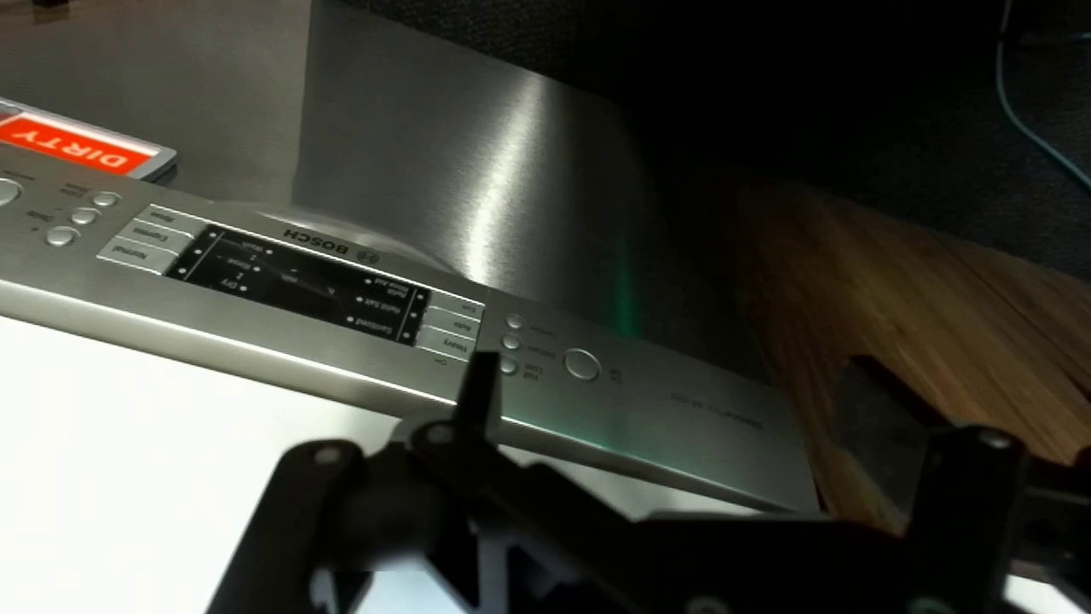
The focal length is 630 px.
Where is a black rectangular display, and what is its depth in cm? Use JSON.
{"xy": [233, 263], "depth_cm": 31.4}
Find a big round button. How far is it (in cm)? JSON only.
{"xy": [581, 363], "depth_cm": 34.5}
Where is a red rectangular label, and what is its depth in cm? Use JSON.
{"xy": [73, 147], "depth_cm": 35.7}
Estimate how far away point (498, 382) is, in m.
0.144
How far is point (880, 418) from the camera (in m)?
0.140
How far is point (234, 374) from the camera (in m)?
0.291
